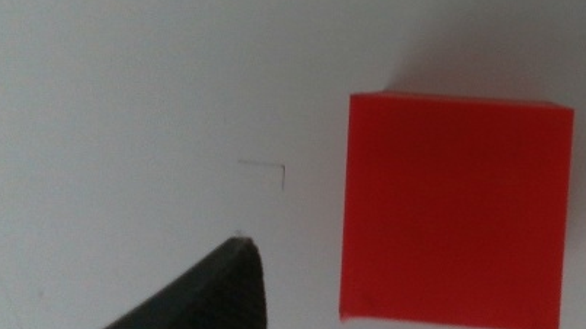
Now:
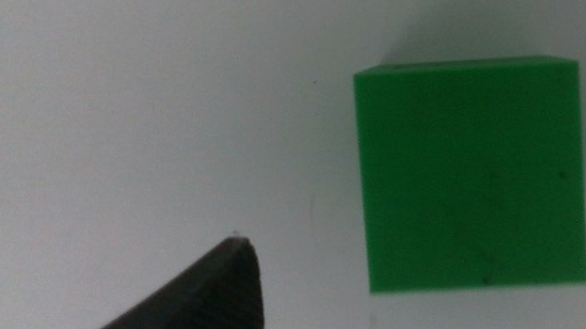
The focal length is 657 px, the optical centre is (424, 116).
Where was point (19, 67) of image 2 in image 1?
out of view
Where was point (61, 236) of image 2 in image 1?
out of view
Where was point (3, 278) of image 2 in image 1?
out of view
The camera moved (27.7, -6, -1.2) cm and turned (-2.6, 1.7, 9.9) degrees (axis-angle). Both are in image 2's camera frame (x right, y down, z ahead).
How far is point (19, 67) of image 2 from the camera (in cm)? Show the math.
In image 1: out of view, so can't triangulate
Depth by eye ≈ 19.4 cm
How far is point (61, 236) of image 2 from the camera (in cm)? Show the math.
In image 1: out of view, so can't triangulate
Depth by eye ≈ 20.1 cm
